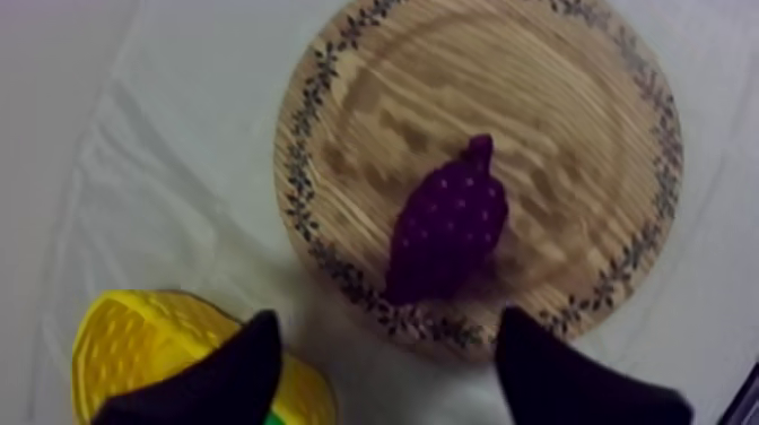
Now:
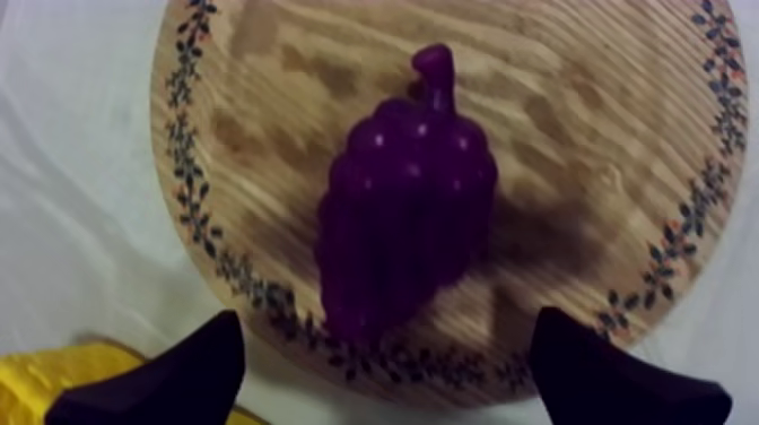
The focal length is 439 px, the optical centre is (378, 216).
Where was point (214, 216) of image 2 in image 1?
[314, 214]
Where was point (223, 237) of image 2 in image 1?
[318, 229]
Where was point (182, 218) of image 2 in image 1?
[288, 212]
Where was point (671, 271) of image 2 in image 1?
[612, 289]
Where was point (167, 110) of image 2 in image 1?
[290, 136]
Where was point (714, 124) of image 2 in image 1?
[653, 199]
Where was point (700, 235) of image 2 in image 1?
[635, 268]
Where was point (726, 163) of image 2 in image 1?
[659, 224]
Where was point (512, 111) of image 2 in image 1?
[522, 176]
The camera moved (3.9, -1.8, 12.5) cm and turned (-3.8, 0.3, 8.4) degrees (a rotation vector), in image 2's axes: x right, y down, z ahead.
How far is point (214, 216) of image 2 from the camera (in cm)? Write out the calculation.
Match in image 1: (314, 214)
Lens distortion: too large to triangulate
Depth ≈ 24.6 cm
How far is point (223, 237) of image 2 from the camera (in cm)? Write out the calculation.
Match in image 1: (318, 229)
Lens distortion: too large to triangulate
Depth ≈ 24.7 cm
